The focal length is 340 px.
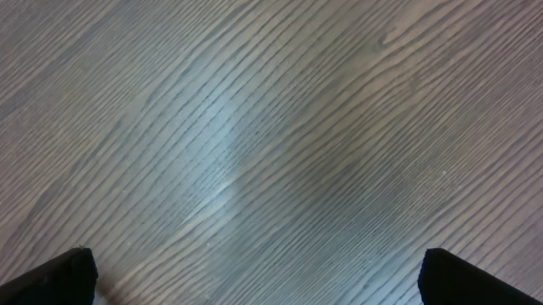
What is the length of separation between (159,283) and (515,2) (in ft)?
1.487

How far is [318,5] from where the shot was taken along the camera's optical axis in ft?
1.102

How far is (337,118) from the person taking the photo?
343mm

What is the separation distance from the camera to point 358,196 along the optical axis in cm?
34.9

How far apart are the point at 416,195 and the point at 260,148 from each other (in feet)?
0.534

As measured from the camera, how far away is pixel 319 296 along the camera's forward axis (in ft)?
1.159

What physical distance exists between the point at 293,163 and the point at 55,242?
258mm

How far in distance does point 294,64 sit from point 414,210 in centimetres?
18.9

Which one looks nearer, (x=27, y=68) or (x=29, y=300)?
(x=29, y=300)

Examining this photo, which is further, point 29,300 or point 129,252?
point 129,252

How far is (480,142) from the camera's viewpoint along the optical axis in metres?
0.349

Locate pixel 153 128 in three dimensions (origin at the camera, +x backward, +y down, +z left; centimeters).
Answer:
(-33.8, -2.4, 12.0)

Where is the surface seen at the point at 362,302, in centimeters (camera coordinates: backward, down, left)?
(-35.5, 15.2, -9.2)

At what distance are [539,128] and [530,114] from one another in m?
0.017

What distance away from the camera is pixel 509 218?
1.165ft

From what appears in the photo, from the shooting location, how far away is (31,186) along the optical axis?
0.337 metres

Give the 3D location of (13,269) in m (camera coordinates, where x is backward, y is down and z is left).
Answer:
(-0.341, 0.122, 0.269)

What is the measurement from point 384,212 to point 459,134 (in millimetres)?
108

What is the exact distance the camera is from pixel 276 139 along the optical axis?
34.2 cm

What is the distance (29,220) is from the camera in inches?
13.34

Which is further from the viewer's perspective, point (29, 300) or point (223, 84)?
point (223, 84)
